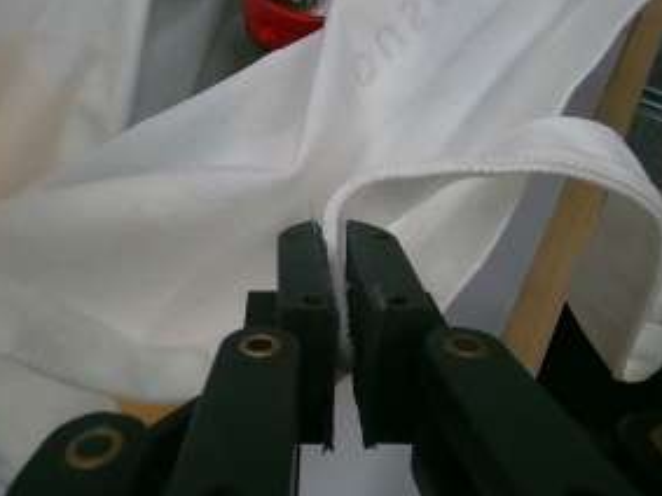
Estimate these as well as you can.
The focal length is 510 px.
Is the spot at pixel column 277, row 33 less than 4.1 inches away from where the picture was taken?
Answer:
No.
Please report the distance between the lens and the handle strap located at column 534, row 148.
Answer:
4.0 inches.
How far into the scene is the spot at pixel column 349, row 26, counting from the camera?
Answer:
5.4 inches.
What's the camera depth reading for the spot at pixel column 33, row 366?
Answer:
4.2 inches.
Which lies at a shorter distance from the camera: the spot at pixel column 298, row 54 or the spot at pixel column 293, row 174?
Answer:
The spot at pixel column 293, row 174.
